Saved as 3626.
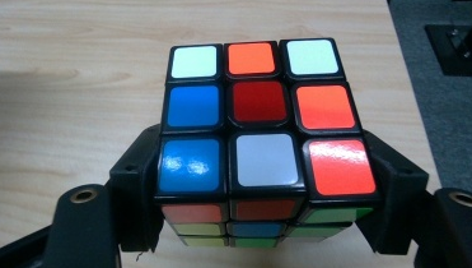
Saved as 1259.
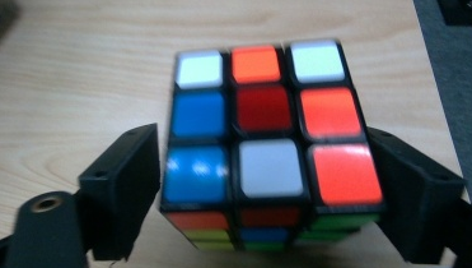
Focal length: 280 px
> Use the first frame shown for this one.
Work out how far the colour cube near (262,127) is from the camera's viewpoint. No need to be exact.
70 millimetres
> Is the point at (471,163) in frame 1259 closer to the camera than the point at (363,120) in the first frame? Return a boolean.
false
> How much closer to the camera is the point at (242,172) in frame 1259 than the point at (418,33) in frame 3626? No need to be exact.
1141 millimetres
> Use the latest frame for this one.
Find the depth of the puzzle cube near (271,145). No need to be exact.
72 millimetres
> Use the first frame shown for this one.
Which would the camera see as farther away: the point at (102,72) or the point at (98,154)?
the point at (102,72)
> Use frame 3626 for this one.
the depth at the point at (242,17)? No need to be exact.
273 millimetres
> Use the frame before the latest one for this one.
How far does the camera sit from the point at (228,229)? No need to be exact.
81 millimetres
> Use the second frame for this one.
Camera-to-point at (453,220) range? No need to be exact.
66 millimetres
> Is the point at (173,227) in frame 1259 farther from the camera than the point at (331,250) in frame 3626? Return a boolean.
false
